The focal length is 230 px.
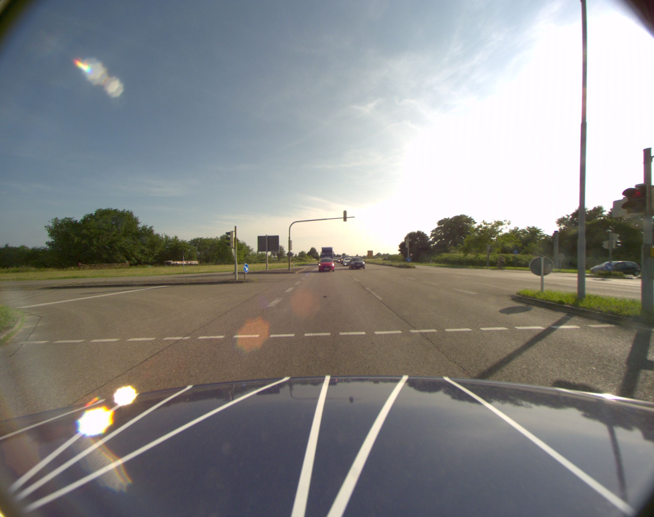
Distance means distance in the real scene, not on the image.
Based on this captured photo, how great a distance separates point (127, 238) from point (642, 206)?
3109 inches

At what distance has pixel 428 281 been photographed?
13.7 m

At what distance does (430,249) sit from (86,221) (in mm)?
95442

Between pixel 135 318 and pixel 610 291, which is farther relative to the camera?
pixel 610 291

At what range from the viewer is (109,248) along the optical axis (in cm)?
5468

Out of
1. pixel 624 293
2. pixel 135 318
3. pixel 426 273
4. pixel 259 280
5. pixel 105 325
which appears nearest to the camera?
pixel 105 325

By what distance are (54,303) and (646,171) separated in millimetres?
19523

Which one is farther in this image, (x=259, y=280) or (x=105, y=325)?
(x=259, y=280)

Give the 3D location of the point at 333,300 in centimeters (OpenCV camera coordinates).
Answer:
(22, 151, 874)

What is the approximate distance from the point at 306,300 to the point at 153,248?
238 feet

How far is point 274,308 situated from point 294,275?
13.6 meters

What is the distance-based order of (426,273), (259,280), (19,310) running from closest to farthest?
(19,310)
(259,280)
(426,273)

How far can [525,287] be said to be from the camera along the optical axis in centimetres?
1074

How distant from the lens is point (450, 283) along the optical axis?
41.8 ft

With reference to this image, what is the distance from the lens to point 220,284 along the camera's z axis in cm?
1501

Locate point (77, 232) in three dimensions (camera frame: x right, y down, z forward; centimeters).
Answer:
(-5671, -640, 5198)

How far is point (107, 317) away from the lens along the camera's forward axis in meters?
7.14

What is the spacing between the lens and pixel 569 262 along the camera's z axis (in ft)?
134

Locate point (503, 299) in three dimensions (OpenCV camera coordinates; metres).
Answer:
(6.08, 1.33, 7.98)

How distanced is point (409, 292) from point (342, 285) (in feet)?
14.2

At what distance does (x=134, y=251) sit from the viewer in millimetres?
57360

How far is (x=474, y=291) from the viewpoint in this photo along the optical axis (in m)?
9.76
